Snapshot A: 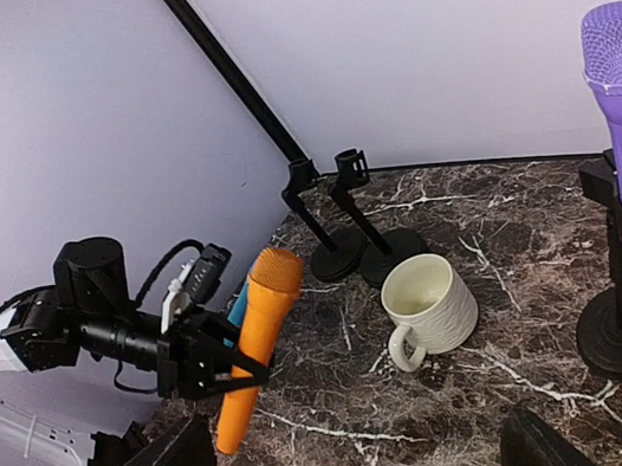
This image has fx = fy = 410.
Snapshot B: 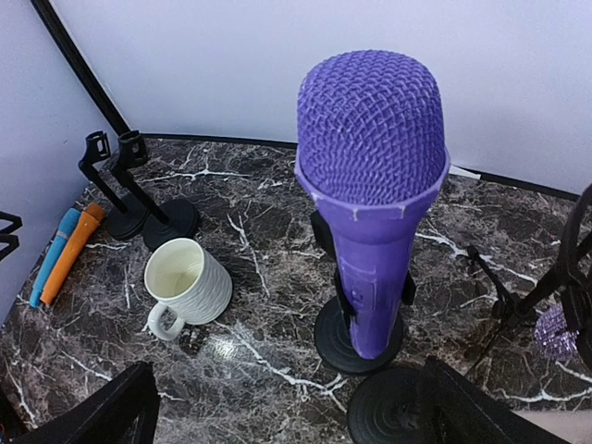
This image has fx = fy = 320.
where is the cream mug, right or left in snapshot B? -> Left
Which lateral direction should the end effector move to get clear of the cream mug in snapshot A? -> Left
